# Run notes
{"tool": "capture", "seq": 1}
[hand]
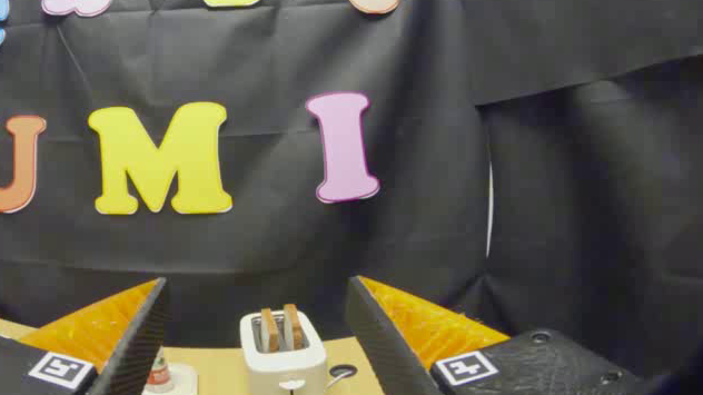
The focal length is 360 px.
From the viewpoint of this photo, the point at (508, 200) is 85.0 cm away.
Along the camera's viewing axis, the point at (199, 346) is 81.5 cm out.
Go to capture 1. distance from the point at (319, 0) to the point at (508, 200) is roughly 78.3 cm
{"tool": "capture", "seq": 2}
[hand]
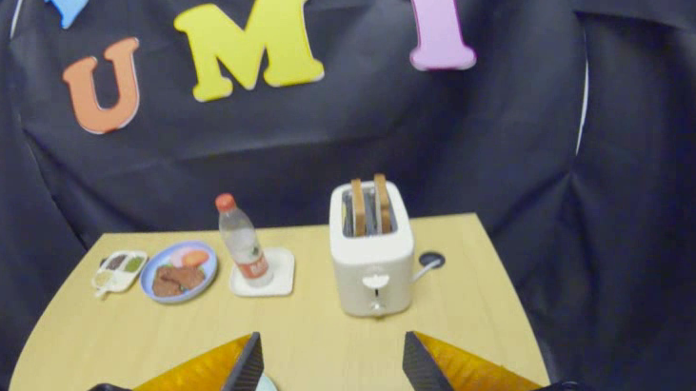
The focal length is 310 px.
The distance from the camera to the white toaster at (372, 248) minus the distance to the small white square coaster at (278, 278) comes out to -17.0 cm.
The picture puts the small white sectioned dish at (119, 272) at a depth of 59.1 cm.
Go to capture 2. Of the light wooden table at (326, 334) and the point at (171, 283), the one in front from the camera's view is the light wooden table at (326, 334).
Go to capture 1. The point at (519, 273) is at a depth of 82.0 cm.
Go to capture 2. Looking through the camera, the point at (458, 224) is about 70.5 cm away.
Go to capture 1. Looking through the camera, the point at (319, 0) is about 83.1 cm away.
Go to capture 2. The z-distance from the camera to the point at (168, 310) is 51.0 cm.
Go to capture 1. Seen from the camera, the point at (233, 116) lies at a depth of 81.3 cm.
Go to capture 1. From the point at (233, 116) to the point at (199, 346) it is 70.4 cm.
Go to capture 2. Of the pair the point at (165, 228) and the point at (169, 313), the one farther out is the point at (165, 228).
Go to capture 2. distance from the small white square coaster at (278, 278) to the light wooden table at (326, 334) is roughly 18.1 cm
